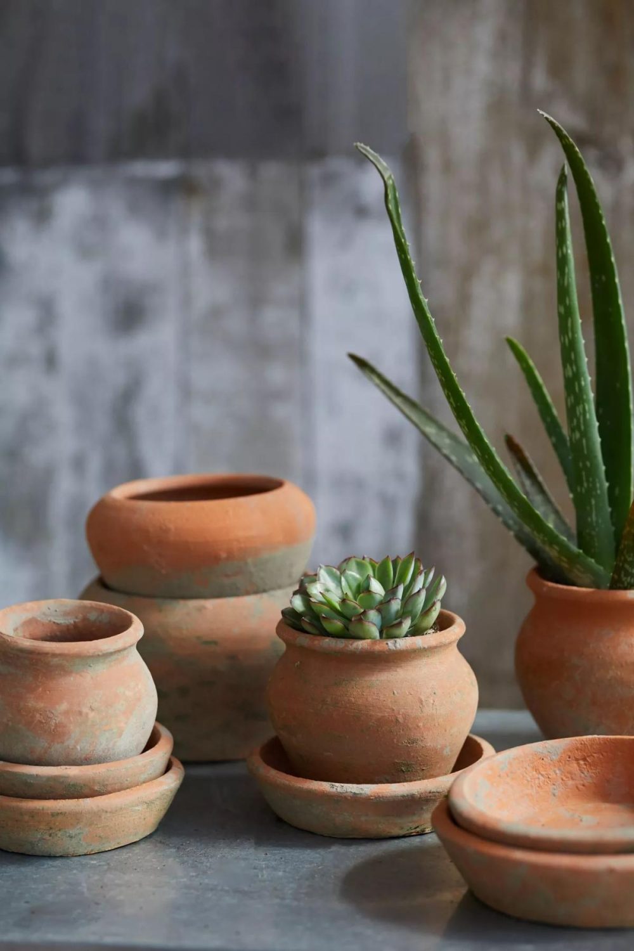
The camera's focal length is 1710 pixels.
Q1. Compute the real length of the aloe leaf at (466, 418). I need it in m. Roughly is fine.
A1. approx. 0.31 m

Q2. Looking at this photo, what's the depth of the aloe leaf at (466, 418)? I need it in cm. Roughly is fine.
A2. approx. 105 cm

